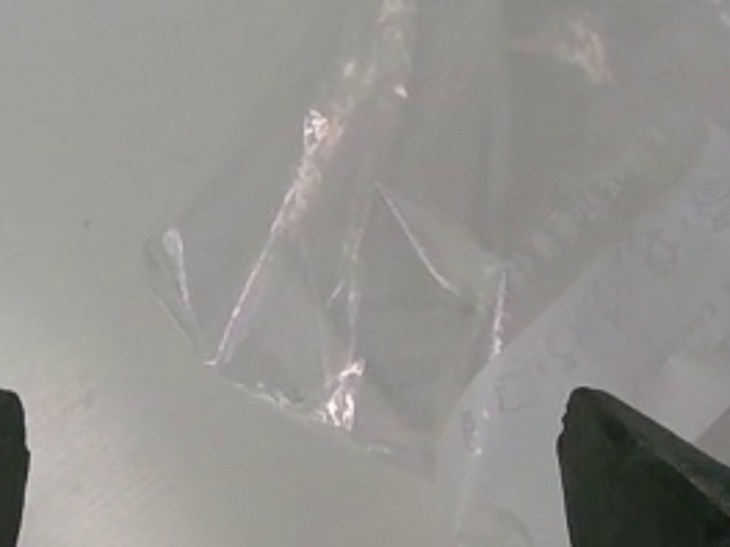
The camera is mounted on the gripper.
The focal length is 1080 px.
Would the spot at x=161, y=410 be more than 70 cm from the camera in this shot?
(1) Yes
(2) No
2
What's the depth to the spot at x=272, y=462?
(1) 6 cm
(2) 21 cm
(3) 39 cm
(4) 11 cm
3
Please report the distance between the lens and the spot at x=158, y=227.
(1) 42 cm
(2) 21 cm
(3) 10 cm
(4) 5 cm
1
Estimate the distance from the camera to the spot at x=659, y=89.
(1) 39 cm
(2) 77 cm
1
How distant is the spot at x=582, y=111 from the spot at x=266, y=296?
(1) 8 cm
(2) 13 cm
2
